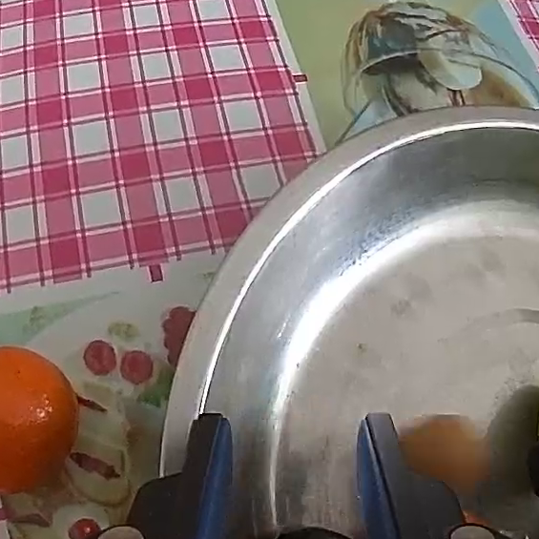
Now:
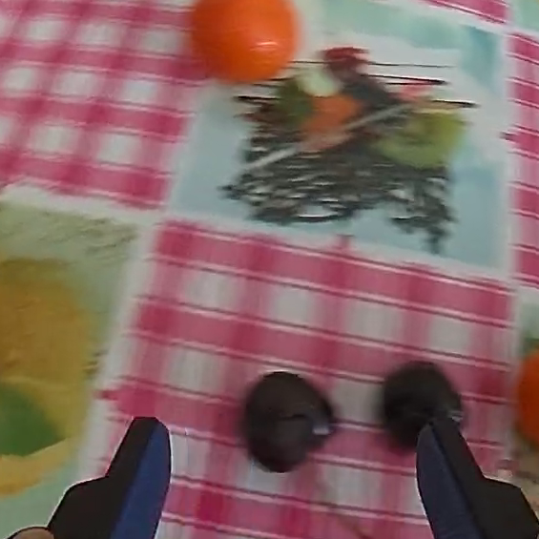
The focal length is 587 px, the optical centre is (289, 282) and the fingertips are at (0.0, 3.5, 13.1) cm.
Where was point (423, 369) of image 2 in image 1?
out of view
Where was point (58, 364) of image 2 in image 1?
out of view
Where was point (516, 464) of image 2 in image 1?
[9, 510]
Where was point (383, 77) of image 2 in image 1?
out of view
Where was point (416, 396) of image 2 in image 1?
out of view
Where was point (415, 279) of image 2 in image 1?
out of view
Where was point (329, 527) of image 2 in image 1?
out of view
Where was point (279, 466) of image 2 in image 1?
out of view
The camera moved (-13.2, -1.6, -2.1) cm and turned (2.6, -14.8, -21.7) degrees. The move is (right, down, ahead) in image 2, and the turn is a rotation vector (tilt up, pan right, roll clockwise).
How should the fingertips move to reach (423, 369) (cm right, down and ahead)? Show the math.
Match in image 1: out of view, so can't triangulate
Depth by eye: about 16.3 cm
Right of the camera = (x - centre x) * depth / focal length = (423 - 289) * 16.3 / 587 = 3.7 cm
Down from the camera = (y - centre y) * depth / focal length = (369 - 282) * 16.3 / 587 = 2.4 cm
From the fingertips = (right, down, depth) - fingertips = (3.7, 2.4, 16.3) - (0.0, 3.5, 13.1) = (3.7, -1.1, 3.2) cm
Would closing now pinch that exact spot? no
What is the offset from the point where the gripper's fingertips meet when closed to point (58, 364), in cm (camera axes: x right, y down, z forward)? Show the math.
Match in image 1: out of view, so can't triangulate
Depth by eye: about 17.2 cm
Right of the camera: about -7.2 cm
Down from the camera: about 2.6 cm
From the fingertips = (right, down, depth) - fingertips = (-7.2, 2.6, 17.2) - (0.0, 3.5, 13.1) = (-7.2, -0.9, 4.1) cm
Would closing now pinch that exact spot? no
